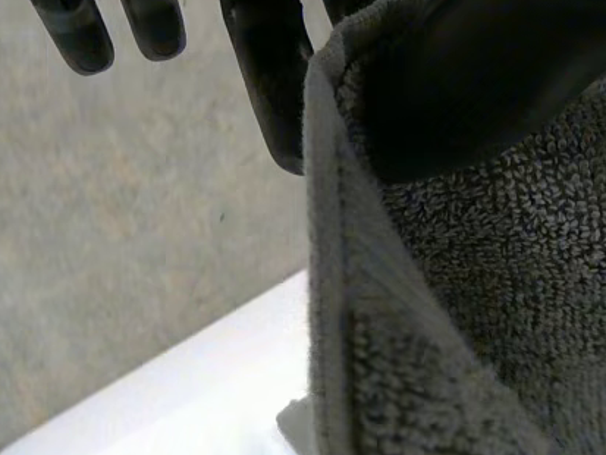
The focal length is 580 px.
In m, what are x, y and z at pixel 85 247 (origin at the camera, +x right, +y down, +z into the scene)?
(-0.226, 0.020, 0.613)

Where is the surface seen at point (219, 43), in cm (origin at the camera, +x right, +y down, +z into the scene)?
(-8.9, -19.7, 61.6)

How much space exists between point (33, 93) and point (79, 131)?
0.06 m

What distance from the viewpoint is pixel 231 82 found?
0.63 meters

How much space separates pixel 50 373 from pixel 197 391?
0.20 metres

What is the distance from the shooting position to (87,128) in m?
0.59

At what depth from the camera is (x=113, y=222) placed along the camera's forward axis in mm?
616

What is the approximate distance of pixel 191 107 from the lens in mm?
619

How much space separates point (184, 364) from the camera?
59.1 cm

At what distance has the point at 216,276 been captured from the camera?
655mm

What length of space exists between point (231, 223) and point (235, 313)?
10.0cm

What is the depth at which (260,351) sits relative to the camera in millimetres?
536

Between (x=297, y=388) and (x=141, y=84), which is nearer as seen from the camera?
(x=297, y=388)

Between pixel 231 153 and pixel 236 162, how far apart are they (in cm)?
1.2

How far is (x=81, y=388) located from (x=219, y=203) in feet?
0.81

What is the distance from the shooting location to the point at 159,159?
619 millimetres

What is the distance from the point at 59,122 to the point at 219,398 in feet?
1.05

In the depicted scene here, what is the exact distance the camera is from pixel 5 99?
22.48 inches

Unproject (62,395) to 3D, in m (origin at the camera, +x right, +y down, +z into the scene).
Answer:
(-0.257, 0.180, 0.630)
